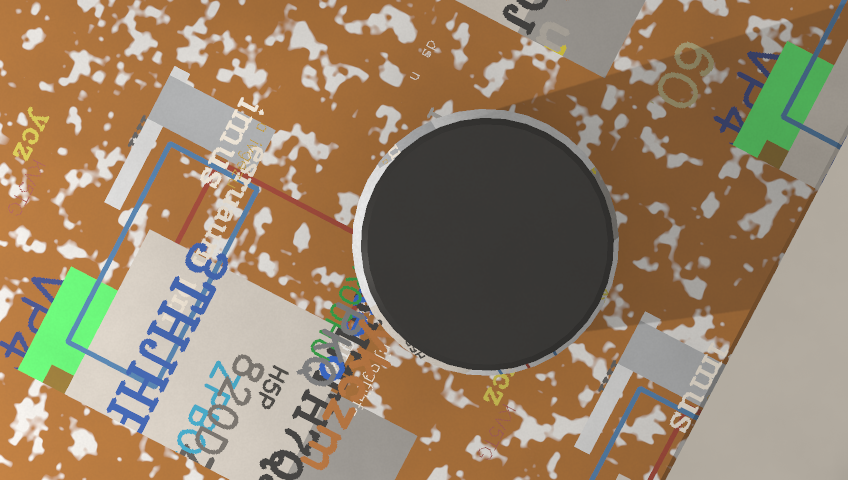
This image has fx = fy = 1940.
### What's the length of the vector from the jar near (485, 242) to the spot at pixel (186, 123), in inches? A rough figure will do.
7 inches

### Measure the spot at pixel (782, 290) to the spot at pixel (439, 306), straight line. (Unit: inches) A rough figure will do.
40 inches

### Is it the jar near (485, 242) or the spot at pixel (782, 290) that's closer to the camera?
the jar near (485, 242)

### Quick one: the spot at pixel (753, 183) or the spot at pixel (439, 306), which is farther out from the camera?
the spot at pixel (753, 183)

